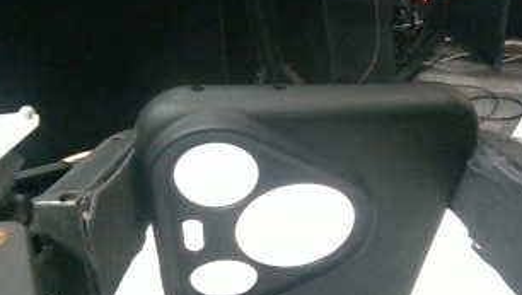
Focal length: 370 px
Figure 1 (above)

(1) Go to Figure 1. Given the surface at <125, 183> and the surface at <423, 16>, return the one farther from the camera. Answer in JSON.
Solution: {"value": "surface at <423, 16>"}
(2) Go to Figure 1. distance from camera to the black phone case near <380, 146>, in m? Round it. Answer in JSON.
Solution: {"value_m": 0.08}
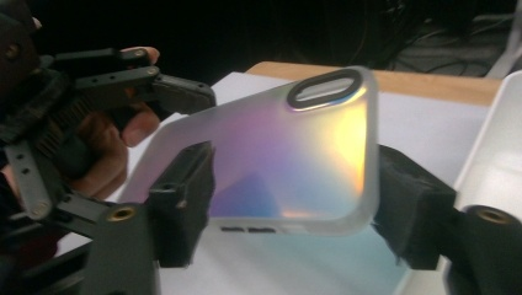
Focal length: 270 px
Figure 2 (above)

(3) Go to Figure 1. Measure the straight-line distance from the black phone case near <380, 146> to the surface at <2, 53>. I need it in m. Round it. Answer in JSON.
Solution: {"value_m": 1.13}
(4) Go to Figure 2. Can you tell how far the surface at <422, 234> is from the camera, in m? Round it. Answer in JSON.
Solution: {"value_m": 0.07}
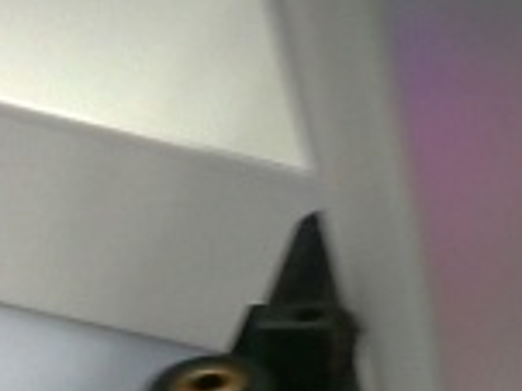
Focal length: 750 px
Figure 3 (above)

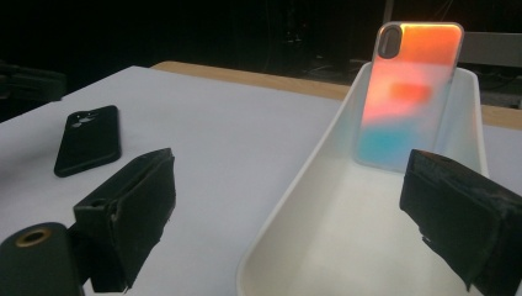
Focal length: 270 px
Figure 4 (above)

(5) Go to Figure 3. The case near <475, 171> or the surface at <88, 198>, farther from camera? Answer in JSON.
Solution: {"value": "surface at <88, 198>"}
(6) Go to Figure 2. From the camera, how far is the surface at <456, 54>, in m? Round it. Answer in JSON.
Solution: {"value_m": 1.52}
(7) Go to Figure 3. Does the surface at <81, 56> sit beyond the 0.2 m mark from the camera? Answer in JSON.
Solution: {"value": true}
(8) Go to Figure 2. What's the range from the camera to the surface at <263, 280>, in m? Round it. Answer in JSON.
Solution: {"value_m": 0.26}
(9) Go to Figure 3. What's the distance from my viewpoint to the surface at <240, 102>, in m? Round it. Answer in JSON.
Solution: {"value_m": 0.30}
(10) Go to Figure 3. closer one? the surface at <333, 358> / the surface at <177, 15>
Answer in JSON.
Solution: {"value": "surface at <333, 358>"}
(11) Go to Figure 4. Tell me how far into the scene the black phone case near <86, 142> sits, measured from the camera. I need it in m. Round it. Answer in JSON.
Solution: {"value_m": 0.37}
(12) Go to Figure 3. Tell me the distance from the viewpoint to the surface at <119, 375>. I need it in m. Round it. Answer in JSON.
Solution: {"value_m": 0.26}
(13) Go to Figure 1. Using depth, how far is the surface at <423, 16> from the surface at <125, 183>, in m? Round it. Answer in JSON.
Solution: {"value_m": 2.01}
